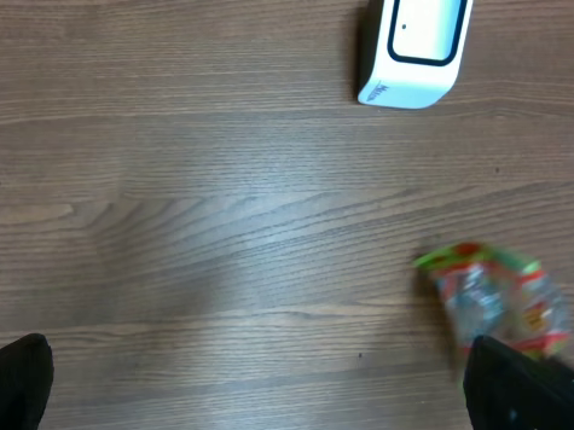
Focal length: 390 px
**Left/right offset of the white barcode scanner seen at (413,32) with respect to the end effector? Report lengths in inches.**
6.1 in to the right

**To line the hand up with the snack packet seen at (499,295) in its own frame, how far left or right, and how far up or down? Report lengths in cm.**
22.2 cm to the right, 14.4 cm down

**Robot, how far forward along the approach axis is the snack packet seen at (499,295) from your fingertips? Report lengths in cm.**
~21.5 cm

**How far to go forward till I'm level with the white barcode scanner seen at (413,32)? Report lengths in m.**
~0.347 m

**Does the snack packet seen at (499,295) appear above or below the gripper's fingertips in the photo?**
above

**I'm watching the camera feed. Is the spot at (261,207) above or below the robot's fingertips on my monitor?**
above

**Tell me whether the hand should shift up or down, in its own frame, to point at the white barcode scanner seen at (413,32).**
up

